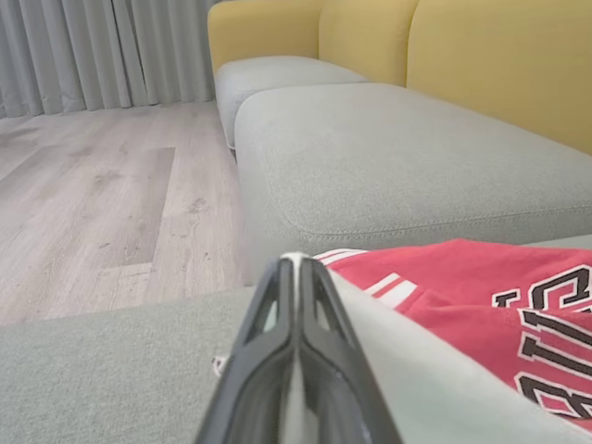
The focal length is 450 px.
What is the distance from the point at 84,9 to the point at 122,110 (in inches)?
27.81

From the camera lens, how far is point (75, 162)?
2.077m

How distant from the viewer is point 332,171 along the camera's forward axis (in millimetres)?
667

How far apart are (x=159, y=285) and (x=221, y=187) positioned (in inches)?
26.51

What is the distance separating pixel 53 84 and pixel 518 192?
346.2 centimetres

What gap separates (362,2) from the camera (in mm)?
1909

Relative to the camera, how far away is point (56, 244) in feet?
4.250

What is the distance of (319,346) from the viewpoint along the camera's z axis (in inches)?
3.10

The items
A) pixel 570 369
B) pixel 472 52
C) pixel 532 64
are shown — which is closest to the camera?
pixel 570 369

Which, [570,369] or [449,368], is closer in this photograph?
[449,368]

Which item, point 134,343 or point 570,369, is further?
point 134,343

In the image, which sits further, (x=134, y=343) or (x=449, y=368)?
(x=134, y=343)

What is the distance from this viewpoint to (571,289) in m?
0.284

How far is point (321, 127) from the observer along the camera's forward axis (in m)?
0.901

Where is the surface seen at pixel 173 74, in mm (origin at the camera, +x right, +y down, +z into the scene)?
(-906, -1092, 3372)

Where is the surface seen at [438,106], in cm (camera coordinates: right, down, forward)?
(34.0, -27.7, 109.0)

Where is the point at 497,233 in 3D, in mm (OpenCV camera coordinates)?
(248, 14, 559)

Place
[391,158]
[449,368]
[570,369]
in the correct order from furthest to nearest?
[391,158] > [570,369] > [449,368]

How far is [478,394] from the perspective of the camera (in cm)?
12.1

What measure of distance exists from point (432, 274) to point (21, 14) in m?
3.648

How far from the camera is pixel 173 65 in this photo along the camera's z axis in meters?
3.354

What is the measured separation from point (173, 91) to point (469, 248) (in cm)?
342.0

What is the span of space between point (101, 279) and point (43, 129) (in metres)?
2.109
